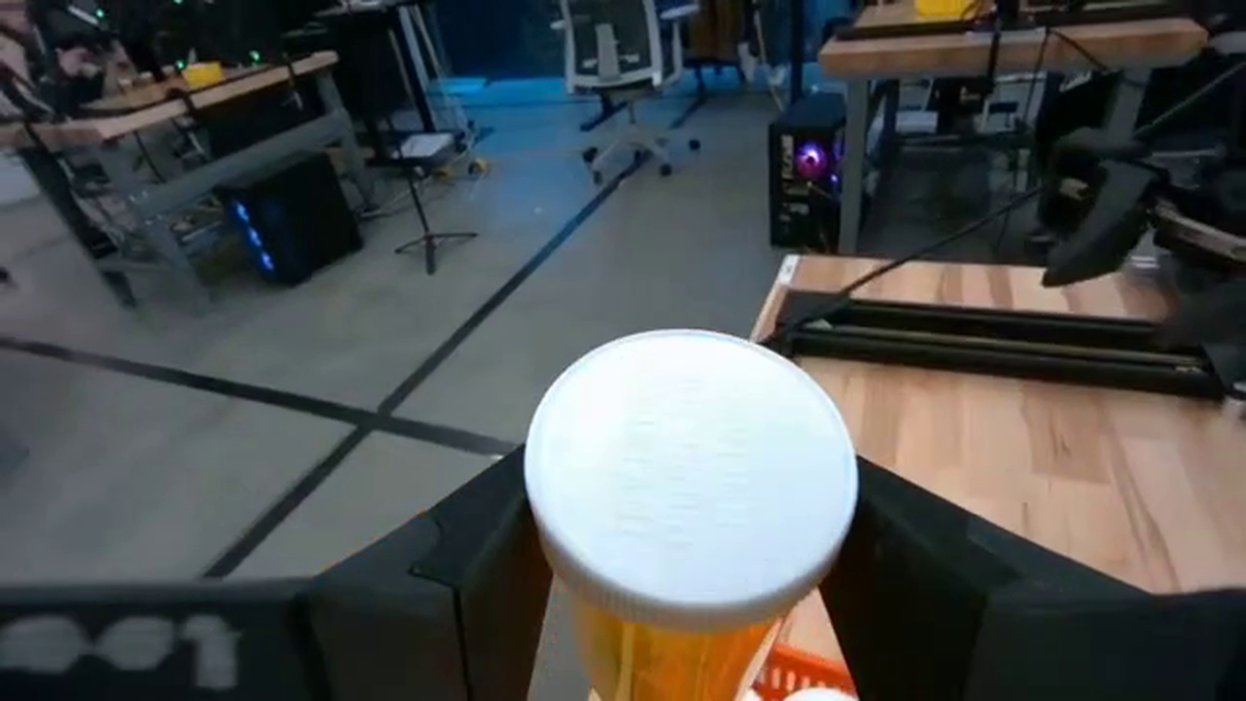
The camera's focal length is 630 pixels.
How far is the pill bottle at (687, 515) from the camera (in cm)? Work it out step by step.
Real size ≈ 3.8 cm
Endpoints: (534, 515), (853, 515)
Size in the image = 853 - 534 = 319 px
Distance = focal length × real size / size in the image = 630 × 3.8 / 319 = 7.5 cm
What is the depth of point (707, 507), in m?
0.074
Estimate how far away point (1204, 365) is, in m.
0.462
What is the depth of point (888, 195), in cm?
240.4
